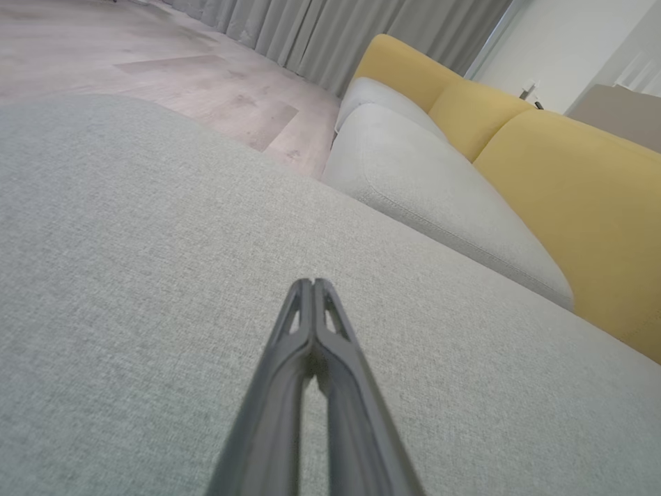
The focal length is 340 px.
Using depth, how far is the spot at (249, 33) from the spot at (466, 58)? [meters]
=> Around 2.07m.
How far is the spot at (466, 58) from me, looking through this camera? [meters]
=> Around 3.28m.
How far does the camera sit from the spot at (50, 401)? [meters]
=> Maybe 0.12m.
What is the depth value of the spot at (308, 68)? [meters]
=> Close to 3.38m.
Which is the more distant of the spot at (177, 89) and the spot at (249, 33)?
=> The spot at (249, 33), by depth.
